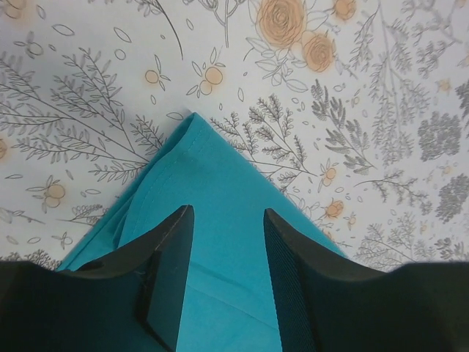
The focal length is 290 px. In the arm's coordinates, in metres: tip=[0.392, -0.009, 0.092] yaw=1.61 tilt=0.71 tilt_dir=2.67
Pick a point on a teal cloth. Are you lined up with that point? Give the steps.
Teal cloth: pixel (196, 170)
Going straight down, the gripper lands at: (190, 178)
Offset right in the picture ≈ 0.004 m
Offset up in the picture ≈ 0.006 m
Picture right, in the arm's axes = (cos(yaw), sin(yaw)) = (cos(1.61), sin(1.61)) = (-0.039, 0.999)
Picture up, in the arm's axes = (-sin(yaw), cos(yaw)) = (-0.999, -0.039)
Move = offset right × picture right + offset up × picture up = 0.004 × (-0.039, 0.999) + 0.006 × (-0.999, -0.039) = (-0.006, 0.004) m
Target = tip + move = (0.392, -0.009) + (-0.006, 0.004) = (0.386, -0.005) m
Distance to move = √((-0.006)² + 0.004²) = 0.007 m
Lined up (within 0.02 m)? 0.007 < 0.02, so yes
